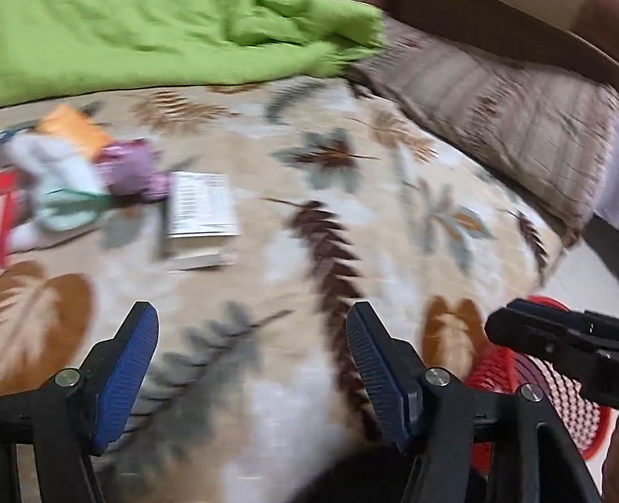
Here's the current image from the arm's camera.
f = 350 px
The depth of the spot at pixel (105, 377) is 0.073 m.
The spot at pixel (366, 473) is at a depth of 0.200 m.
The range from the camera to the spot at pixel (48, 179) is 0.207 m.
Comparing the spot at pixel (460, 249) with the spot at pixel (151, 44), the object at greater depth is the spot at pixel (151, 44).
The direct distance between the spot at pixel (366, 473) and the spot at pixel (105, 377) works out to 0.198 m.
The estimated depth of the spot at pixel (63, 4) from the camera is 0.360 m.
